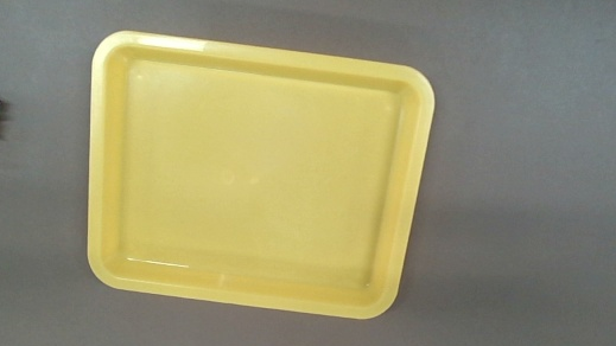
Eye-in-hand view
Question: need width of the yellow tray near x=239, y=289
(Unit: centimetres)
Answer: 33.3 centimetres

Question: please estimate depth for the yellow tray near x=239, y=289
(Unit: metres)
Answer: 0.500 metres

